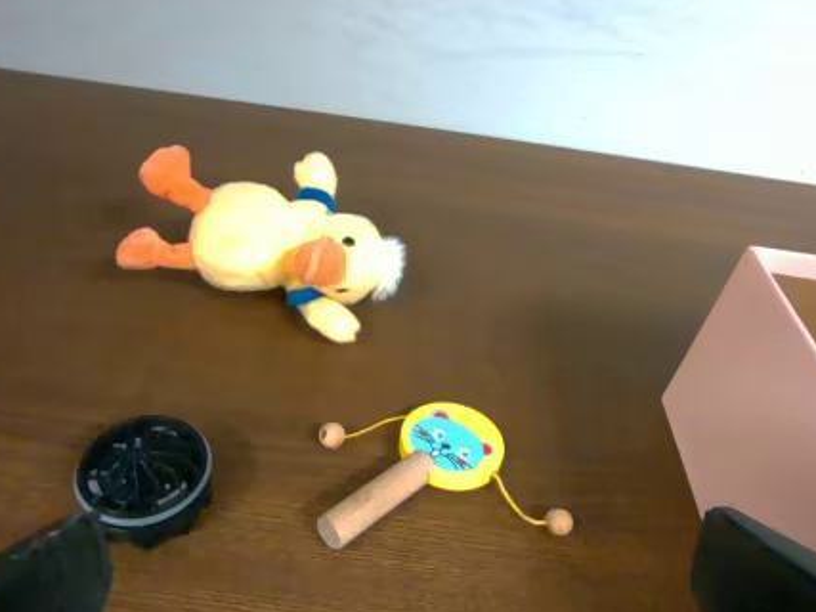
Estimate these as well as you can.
Scanning the photo from top to bottom, which of the wooden handle or the yellow plush duck would you reach last?
Answer: the wooden handle
Were the yellow plush duck exchanged with an item placed at the very middle of the picture, in which direction, right or left, would the item be carried?
Answer: left
Would lifting the yellow plush duck straight up in the picture leave it on the left side of the image?
Answer: yes
